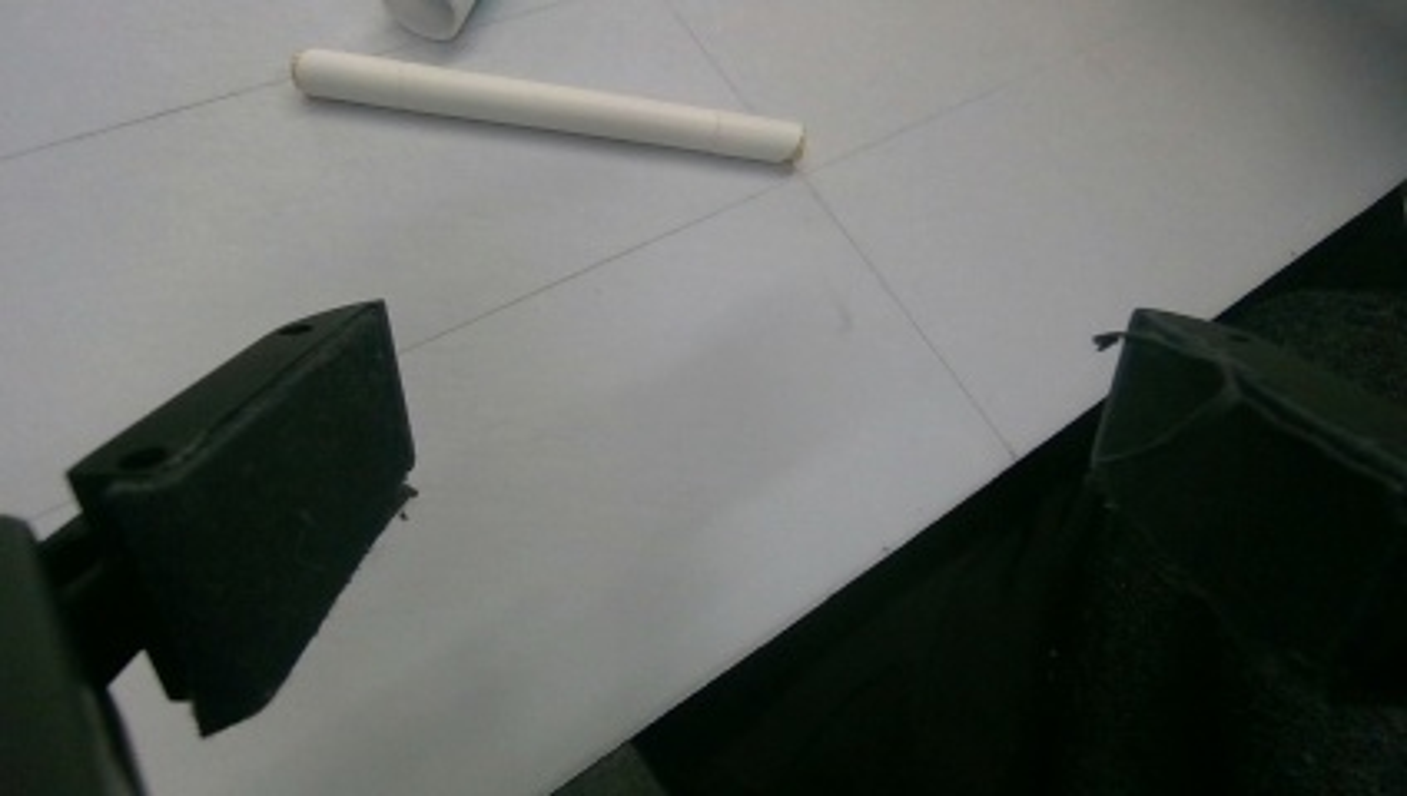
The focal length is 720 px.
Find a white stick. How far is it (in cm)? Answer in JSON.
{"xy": [333, 74], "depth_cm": 19.7}
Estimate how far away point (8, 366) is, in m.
0.160
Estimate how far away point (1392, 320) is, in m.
0.239
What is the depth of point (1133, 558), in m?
0.229
